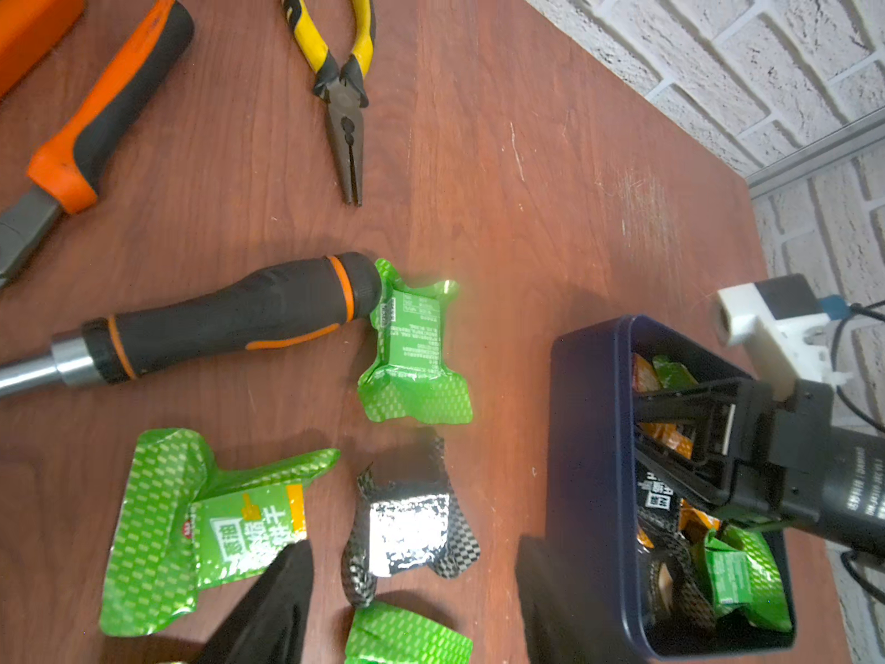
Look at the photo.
Q1. If the picture were mirrored vertically, on which side of the black packet near (413, 530) would the black screwdriver handle near (240, 321) show up, left or right?
A1. left

Q2. Which side of the black screwdriver handle near (240, 321), right or left in the camera view, faces away from the black packet near (413, 530)?
A2. left

